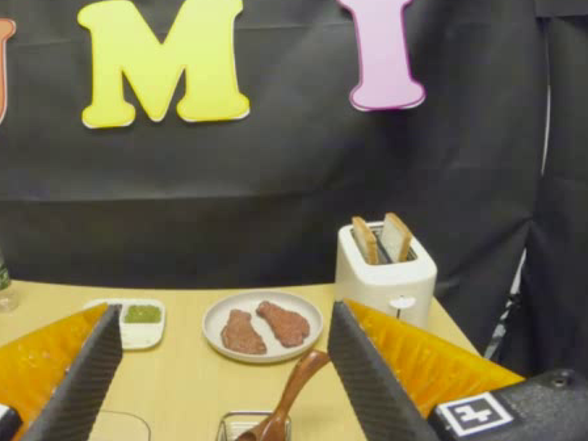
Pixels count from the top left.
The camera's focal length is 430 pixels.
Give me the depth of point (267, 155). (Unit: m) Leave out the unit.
0.873
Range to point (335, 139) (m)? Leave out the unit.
0.885
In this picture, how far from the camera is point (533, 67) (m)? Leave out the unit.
0.904
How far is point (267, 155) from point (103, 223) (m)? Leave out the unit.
0.397
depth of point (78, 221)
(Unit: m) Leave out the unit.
0.847
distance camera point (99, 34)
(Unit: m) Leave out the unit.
0.746
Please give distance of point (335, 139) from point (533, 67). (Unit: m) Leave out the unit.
0.594
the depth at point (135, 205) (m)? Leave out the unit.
0.856
